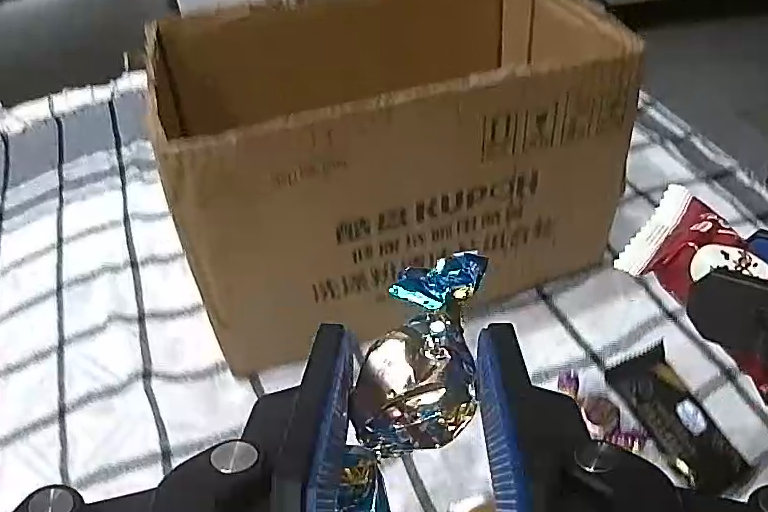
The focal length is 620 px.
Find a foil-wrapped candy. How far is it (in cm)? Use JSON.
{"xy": [412, 398], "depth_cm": 11.2}
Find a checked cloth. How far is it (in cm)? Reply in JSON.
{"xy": [34, 339], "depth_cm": 33.0}
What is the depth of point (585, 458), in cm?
7.6
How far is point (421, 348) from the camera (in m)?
0.115
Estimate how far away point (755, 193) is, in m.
0.421
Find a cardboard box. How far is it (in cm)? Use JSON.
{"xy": [346, 136], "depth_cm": 24.4}
